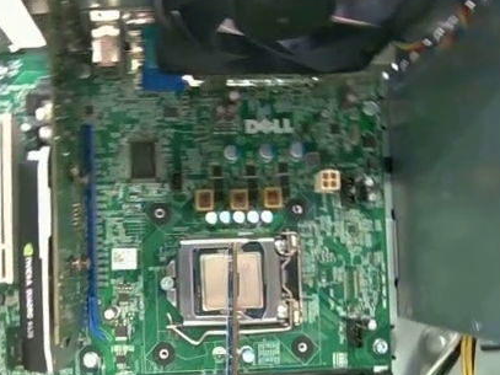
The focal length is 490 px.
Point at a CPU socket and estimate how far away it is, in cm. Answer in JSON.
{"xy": [268, 261], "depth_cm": 26.1}
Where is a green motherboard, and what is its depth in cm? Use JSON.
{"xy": [96, 196], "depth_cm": 26.2}
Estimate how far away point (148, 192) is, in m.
0.26
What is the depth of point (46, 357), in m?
0.19
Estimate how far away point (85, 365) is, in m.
0.26
